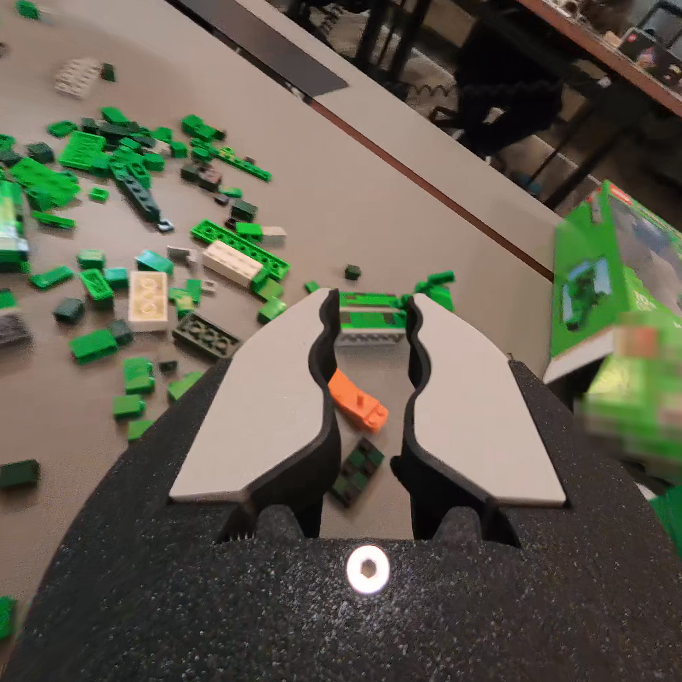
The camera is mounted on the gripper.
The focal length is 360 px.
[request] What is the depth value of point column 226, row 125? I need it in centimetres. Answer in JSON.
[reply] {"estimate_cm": 31.4}
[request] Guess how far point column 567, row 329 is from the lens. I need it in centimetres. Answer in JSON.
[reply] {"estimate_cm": 29.6}
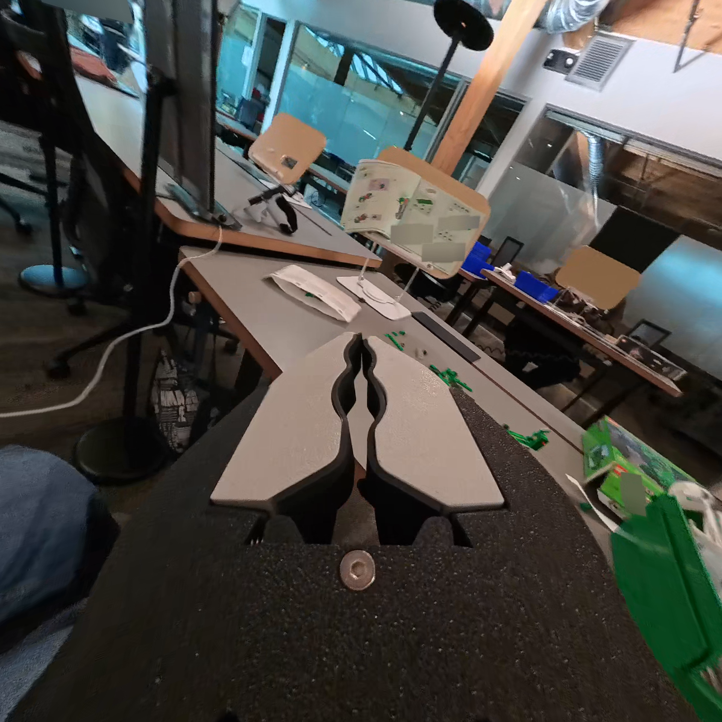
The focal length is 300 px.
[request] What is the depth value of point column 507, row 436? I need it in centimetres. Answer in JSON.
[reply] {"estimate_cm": 7.9}
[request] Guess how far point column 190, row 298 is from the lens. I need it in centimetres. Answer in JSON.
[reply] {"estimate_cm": 64.2}
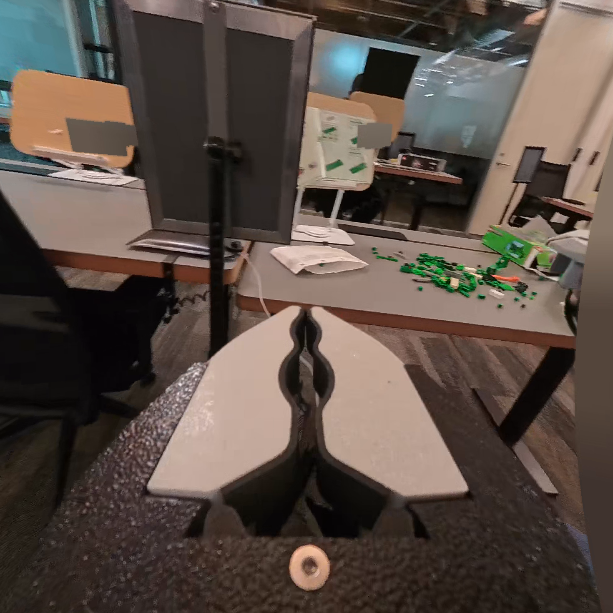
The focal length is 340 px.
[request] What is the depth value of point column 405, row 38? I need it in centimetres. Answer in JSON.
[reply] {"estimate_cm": 389.6}
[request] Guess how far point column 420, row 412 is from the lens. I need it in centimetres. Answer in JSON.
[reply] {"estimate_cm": 7.9}
